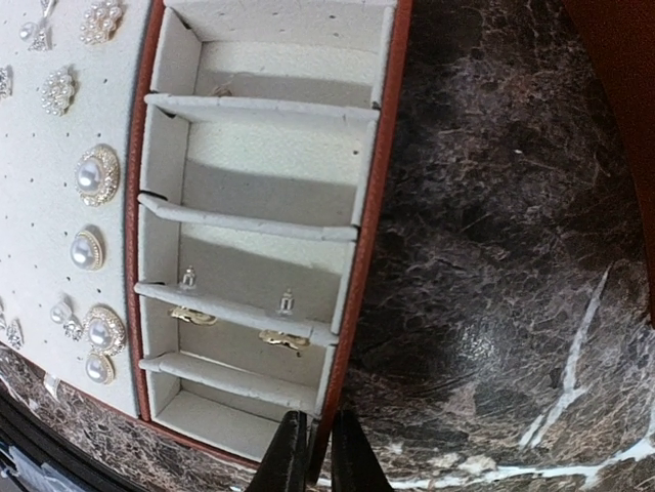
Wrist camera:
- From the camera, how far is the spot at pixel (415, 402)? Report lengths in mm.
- 102 millimeters from the camera.
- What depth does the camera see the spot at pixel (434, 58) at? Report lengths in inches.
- 3.1 inches, roughly.
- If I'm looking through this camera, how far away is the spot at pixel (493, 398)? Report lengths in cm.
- It's roughly 9.7 centimeters from the lens.
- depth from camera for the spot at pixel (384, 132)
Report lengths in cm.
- 6.5 centimeters, roughly.
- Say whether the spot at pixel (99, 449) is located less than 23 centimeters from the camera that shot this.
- yes
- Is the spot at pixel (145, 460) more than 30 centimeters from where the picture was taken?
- no
